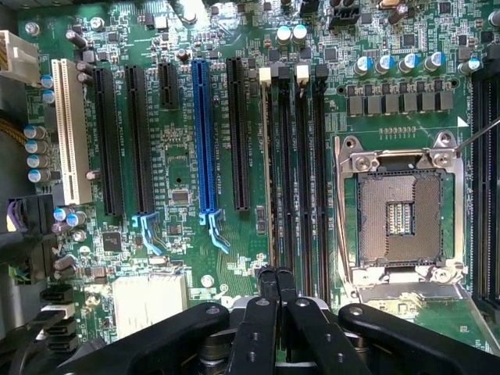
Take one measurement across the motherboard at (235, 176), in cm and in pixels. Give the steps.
Real size ≈ 27.3 cm
Edge pixels: (29, 176), (476, 176)
Apparent size = 476 - 29 = 447 px
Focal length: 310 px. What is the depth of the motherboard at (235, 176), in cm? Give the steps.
Distance = focal length * real size / apparent size = 310 * 27.3 / 447 = 18.9 cm
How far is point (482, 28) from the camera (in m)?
0.178
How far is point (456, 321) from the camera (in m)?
0.190
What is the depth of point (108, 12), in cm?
18.8
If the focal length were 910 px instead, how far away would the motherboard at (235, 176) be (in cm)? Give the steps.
Distance = focal length * real size / apparent size = 910 * 27.3 / 447 = 55.6 cm
